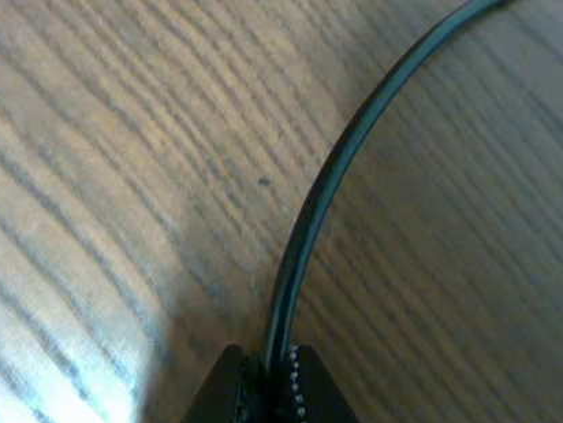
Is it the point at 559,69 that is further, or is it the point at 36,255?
the point at 559,69

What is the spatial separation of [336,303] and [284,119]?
48 mm

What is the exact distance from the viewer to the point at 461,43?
0.124 m

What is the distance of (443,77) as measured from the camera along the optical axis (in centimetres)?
12.2

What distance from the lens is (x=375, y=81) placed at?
11.9 cm

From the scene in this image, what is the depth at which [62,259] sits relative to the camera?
103mm

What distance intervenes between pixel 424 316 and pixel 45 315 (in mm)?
90

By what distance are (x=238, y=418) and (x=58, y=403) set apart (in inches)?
1.84

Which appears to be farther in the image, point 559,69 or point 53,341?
point 559,69

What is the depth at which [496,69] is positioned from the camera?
0.124m

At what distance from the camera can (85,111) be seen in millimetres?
110

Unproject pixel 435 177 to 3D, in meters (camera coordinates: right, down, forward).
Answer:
(0.040, -0.009, 0.116)

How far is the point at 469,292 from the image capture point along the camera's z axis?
11.2 cm

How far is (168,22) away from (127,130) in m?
0.031

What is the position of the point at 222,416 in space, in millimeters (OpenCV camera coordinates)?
(-9, 30, 65)

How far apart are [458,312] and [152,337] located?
7.4cm

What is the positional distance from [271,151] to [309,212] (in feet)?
0.066

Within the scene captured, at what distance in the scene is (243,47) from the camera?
0.117 meters

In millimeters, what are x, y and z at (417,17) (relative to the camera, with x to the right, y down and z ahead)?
(38, -54, 124)

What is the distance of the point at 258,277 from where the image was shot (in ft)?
0.351
